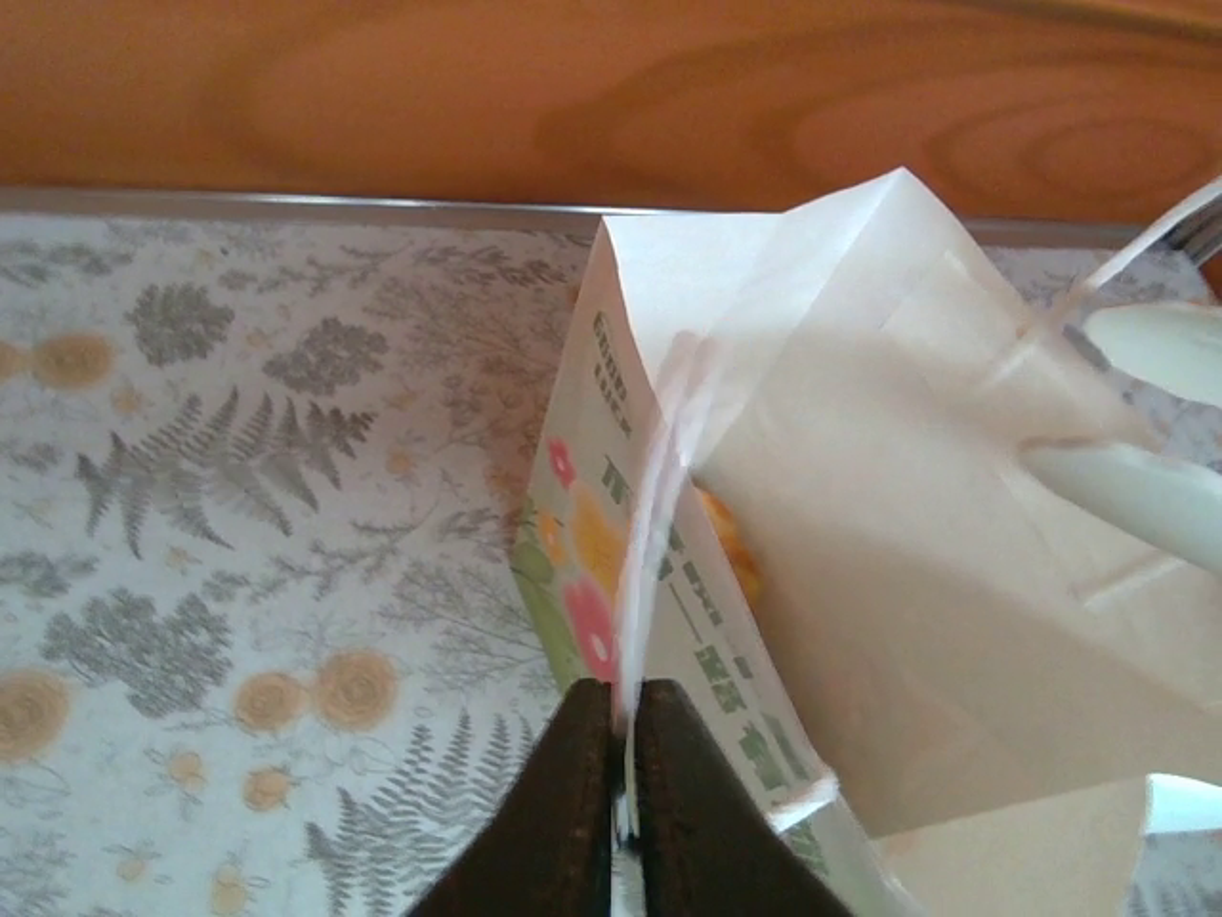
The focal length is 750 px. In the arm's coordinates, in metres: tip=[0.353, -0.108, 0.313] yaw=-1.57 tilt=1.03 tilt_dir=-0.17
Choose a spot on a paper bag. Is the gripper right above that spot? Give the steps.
Paper bag: at (982, 654)
Where the gripper would land: (450, 849)
Offset right in the image ≈ 0.132 m
Offset up in the image ≈ 0.041 m
Image right, in the arm's axes = (cos(yaw), sin(yaw)) = (cos(-1.57), sin(-1.57)) = (0.001, -1.000)
Image up, in the arm's axes = (-sin(yaw), cos(yaw)) = (1.000, 0.001)
Move = offset right · image right + offset up · image up = 0.132 · (0.001, -1.000) + 0.041 · (1.000, 0.001) = (0.041, -0.132) m
Target = tip + move = (0.353, -0.108) + (0.041, -0.132) = (0.394, -0.240) m
Distance to move = √(0.041² + (-0.132)²) = 0.138 m
Lined up (within 0.02 m)? 0.138 ≥ 0.02, so no
